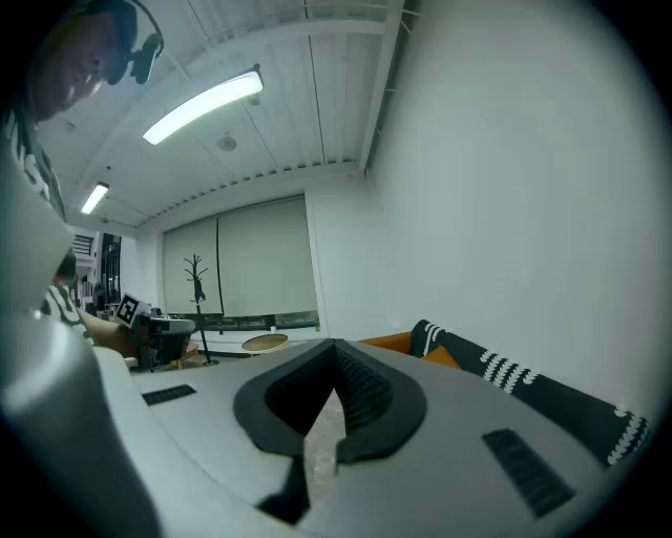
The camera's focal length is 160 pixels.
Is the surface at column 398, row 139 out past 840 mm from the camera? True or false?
True
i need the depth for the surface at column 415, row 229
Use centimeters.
It's about 124.0 cm away.
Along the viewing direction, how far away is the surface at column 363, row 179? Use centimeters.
Roughly 215.5 cm from the viewpoint.
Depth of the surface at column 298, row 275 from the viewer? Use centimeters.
Maybe 214.7 cm.
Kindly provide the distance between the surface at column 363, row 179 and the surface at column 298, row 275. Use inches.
approx 66.2 in
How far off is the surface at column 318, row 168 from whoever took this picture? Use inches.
Somewhere near 81.4 in.
